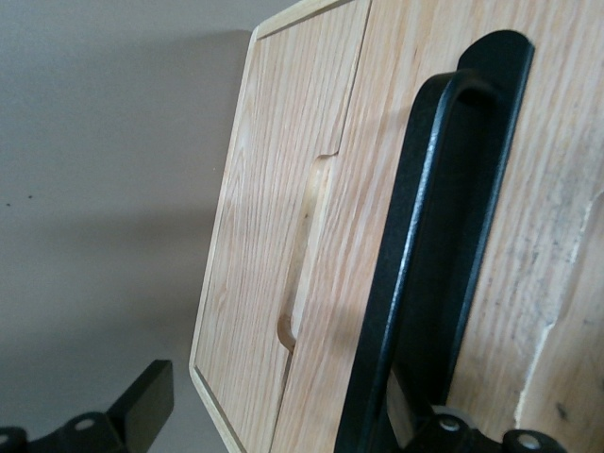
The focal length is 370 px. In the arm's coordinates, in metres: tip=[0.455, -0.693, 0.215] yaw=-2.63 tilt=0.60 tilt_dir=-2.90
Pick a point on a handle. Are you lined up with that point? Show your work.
Handle: pixel (425, 264)
Where the gripper would land, going straight down: (162, 231)
Error right in the picture: about 0.041 m
Error up in the picture: about 0.046 m (measured in the arm's xy plane; from this camera angle, the point appears below the landing spot)
Picture right, in the arm's axes = (cos(yaw), sin(yaw)) = (cos(-2.63), sin(-2.63)) = (-0.872, -0.490)
Picture up, in the arm's axes = (-sin(yaw), cos(yaw)) = (0.490, -0.872)
Move = error right * picture right + error up * picture up = 0.041 * (-0.872, -0.490) + 0.046 * (0.490, -0.872) = (-0.013, -0.060) m
New position = tip + move = (0.455, -0.693) + (-0.013, -0.060) = (0.442, -0.753) m
Distance to move = sqrt((-0.013)^2 + (-0.060)^2) = 0.061 m
Lined up (within 0.02 m)? 0.061 >= 0.02, so no
